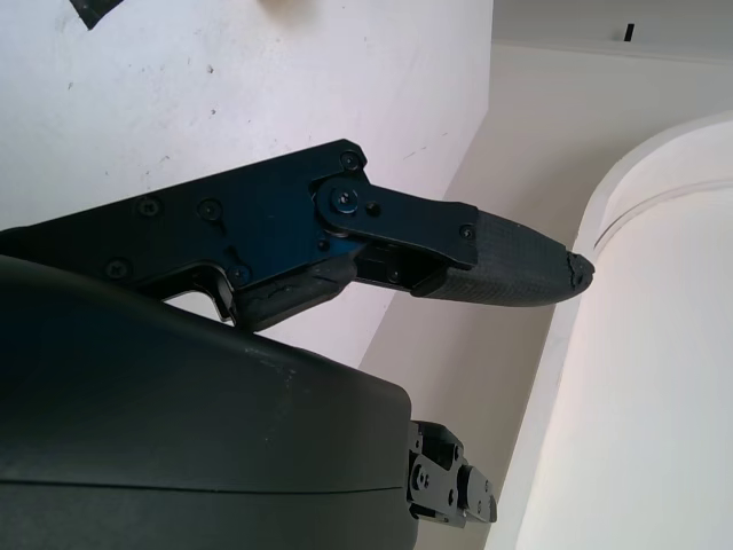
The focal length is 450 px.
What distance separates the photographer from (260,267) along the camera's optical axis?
0.262 feet

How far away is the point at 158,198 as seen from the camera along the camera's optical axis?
7.6 centimetres

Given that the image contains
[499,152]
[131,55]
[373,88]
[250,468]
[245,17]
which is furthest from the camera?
[499,152]

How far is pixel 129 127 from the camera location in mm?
247

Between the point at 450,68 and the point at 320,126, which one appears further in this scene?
the point at 450,68

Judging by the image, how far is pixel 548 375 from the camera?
1.763 ft

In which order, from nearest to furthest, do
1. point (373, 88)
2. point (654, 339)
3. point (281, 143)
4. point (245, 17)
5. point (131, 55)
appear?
point (131, 55), point (245, 17), point (281, 143), point (373, 88), point (654, 339)

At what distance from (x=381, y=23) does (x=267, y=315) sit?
18.15 inches

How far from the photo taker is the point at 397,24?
1.606 ft

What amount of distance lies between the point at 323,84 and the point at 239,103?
110 millimetres

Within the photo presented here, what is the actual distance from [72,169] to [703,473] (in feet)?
2.359

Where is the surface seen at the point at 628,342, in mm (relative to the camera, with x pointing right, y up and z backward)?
(361, -94, -641)

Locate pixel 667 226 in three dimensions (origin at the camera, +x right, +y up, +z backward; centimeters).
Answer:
(45.9, 7.9, -70.5)

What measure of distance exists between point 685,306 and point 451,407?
37.0 cm

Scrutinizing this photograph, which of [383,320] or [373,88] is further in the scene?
[383,320]

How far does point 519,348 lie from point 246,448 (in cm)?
66.4

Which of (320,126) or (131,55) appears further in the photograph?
(320,126)

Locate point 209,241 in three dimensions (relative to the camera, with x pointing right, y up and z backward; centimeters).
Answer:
(-2.9, 0.6, -7.8)

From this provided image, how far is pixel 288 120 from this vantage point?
370 millimetres

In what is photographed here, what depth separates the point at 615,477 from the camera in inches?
22.56

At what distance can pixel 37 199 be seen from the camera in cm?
21.5

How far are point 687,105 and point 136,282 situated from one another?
101.1 cm

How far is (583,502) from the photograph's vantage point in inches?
22.37
